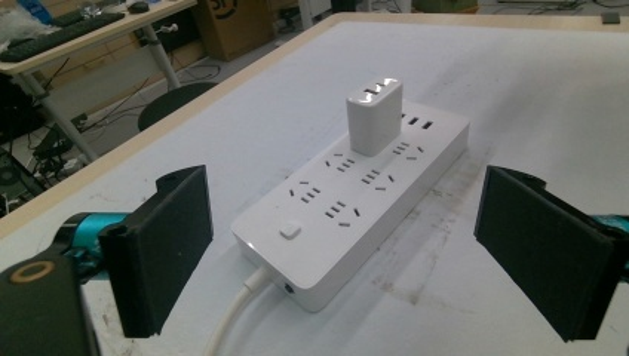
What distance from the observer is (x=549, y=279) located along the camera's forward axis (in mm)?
72

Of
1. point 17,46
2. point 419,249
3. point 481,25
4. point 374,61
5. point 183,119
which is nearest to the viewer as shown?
point 419,249

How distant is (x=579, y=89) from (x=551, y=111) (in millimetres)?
58

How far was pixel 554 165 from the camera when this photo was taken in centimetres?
26.7

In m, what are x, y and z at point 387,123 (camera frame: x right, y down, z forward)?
(0.061, -0.044, 0.264)

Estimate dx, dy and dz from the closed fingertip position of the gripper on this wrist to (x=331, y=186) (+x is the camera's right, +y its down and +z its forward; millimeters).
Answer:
(3, 0, 137)

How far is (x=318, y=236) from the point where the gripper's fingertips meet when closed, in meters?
0.11

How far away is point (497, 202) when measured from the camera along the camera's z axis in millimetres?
92

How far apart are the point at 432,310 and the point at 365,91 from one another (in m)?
0.17

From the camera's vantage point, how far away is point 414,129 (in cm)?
28.7

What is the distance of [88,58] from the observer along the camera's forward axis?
2208 mm

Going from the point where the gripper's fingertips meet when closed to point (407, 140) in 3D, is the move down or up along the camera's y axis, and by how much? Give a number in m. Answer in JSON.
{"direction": "up", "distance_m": 0.039}

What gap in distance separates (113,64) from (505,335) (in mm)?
2251

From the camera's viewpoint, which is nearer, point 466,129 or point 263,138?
point 466,129

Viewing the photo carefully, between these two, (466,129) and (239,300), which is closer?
(239,300)

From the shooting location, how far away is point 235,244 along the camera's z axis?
0.858ft

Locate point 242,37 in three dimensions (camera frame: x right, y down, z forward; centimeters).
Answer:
(-68.2, -134.6, 309.0)

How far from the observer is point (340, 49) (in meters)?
0.57

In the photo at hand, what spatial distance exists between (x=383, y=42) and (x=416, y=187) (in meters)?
0.40

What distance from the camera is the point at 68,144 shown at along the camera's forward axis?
2029 millimetres

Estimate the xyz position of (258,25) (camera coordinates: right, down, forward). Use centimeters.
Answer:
(-54.0, -150.2, 317.6)

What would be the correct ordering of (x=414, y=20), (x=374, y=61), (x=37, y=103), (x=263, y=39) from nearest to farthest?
1. (x=374, y=61)
2. (x=414, y=20)
3. (x=37, y=103)
4. (x=263, y=39)

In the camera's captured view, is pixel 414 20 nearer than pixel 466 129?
No

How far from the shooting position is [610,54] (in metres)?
0.39

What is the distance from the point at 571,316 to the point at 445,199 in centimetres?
19.9

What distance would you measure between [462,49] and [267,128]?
1.045ft

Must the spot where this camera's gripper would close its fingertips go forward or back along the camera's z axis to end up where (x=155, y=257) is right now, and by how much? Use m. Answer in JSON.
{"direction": "back", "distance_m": 0.042}
